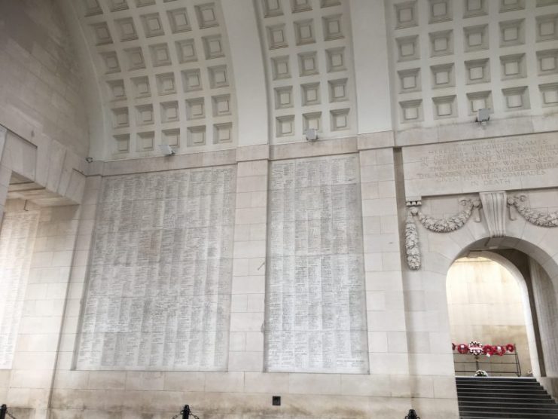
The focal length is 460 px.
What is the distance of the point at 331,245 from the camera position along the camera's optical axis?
492 inches

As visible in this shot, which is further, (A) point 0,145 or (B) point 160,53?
(B) point 160,53

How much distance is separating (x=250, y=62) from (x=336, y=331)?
805 centimetres

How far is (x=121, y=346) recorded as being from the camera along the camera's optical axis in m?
12.8

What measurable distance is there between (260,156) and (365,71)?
152 inches

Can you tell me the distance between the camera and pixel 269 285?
12.5 metres

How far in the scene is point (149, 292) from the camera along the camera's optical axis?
13164 mm

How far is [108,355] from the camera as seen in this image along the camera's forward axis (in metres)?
12.8

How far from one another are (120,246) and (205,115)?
15.7ft

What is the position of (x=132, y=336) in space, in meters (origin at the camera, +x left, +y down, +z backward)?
(4.03, 3.50, -12.82)

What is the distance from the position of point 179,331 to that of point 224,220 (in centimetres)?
331

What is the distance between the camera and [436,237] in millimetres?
12000

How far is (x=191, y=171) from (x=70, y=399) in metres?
7.15

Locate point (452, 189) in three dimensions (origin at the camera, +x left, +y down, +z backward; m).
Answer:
(-4.56, -0.52, -12.22)

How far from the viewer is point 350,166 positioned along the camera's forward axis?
1322 centimetres

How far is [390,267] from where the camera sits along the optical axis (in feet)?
38.5

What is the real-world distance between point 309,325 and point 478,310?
12.4m

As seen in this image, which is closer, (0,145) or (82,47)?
(0,145)

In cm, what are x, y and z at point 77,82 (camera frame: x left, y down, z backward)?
(637, -402, -1473)

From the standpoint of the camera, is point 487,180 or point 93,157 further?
point 93,157

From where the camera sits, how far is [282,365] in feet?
38.5
